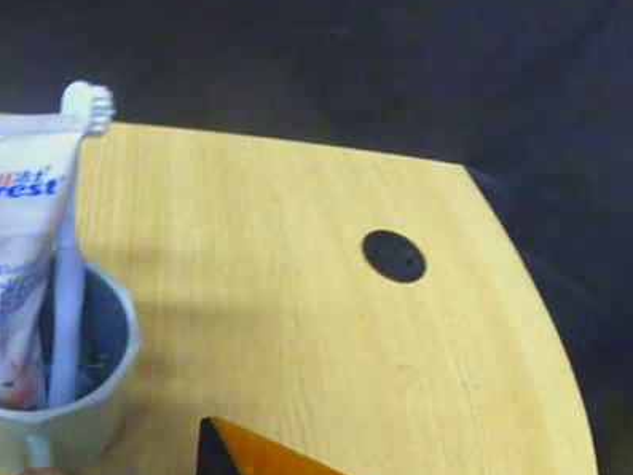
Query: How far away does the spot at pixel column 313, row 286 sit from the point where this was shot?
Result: 13.0 inches
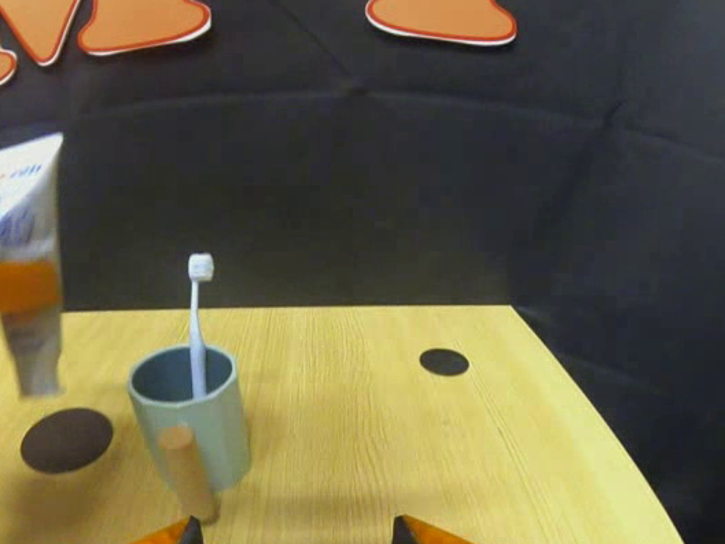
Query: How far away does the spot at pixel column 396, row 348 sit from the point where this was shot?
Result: 18.5 inches
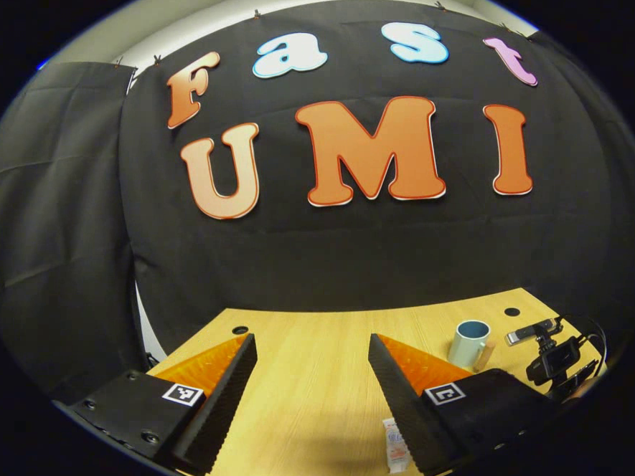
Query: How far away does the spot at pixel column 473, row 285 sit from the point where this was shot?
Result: 22.5 inches
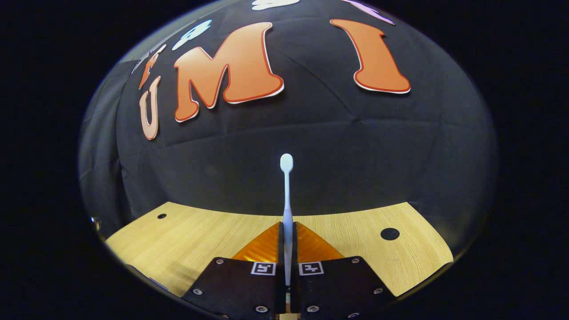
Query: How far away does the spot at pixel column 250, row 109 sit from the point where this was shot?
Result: 11.1 inches
